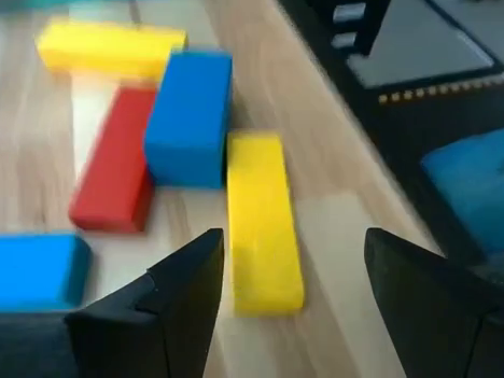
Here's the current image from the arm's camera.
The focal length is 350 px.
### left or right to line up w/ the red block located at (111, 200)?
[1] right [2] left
[2]

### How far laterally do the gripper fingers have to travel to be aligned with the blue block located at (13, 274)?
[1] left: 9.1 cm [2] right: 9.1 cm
[1]

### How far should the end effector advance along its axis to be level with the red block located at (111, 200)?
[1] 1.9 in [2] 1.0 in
[2]

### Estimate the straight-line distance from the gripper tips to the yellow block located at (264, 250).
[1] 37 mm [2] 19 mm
[2]

